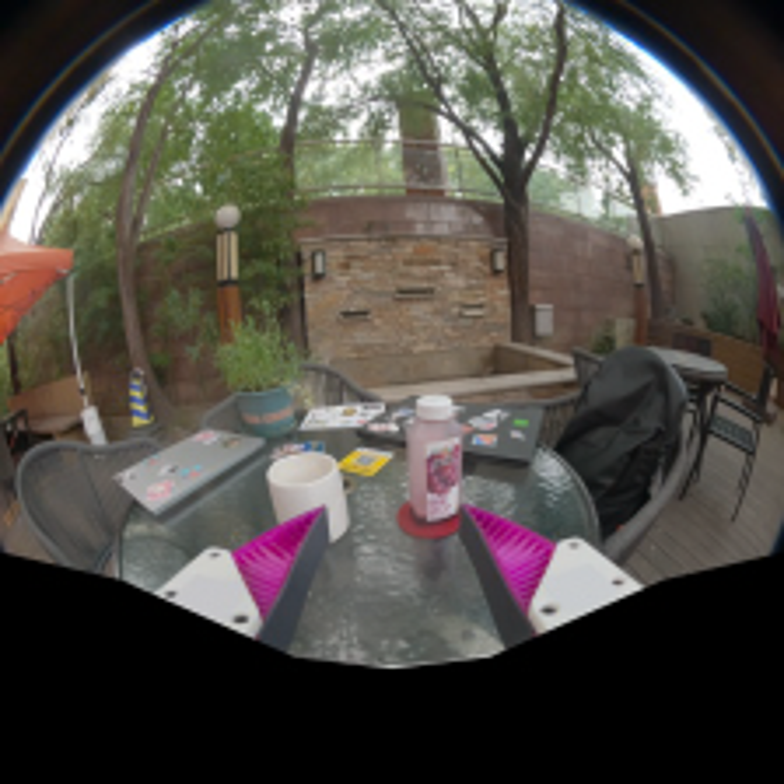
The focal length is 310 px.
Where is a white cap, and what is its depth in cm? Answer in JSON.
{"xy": [432, 407], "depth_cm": 34.7}
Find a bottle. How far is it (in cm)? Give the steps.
Position in the image: (435, 439)
Endpoints: (407, 458), (460, 458)
Size in the image = 460 − 407 = 53 px
Actual size ≈ 6.3 cm
Distance from the camera = focal length × actual size ÷ size in the image = 310 × 6.3 ÷ 53 = 36.8 cm
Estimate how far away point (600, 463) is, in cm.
49.4
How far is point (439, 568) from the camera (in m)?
0.288
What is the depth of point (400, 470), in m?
0.505
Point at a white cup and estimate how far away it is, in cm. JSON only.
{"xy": [295, 488], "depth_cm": 30.6}
